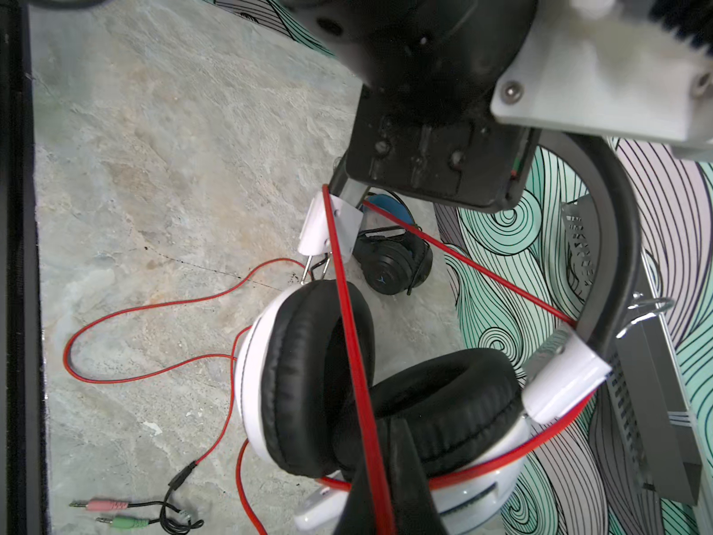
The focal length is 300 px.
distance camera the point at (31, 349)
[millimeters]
354 millimeters
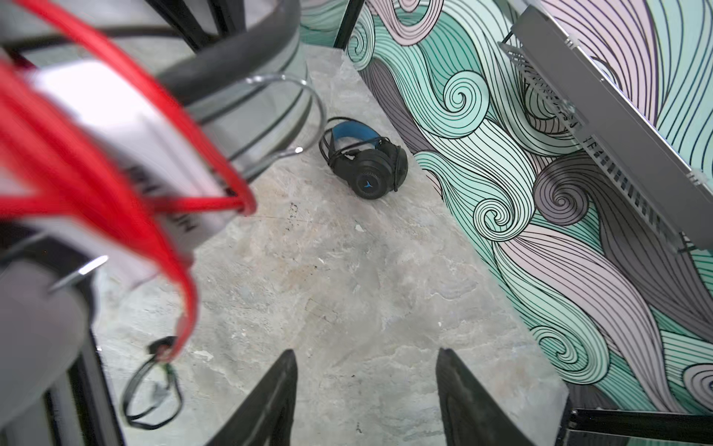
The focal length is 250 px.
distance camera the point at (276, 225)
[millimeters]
444 millimeters
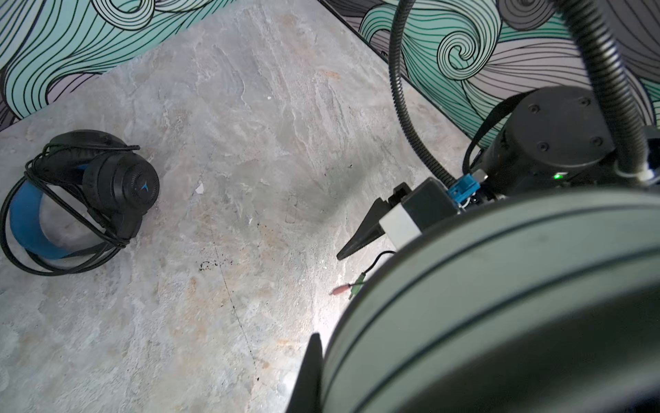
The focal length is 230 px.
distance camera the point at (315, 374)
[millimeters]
74 millimeters
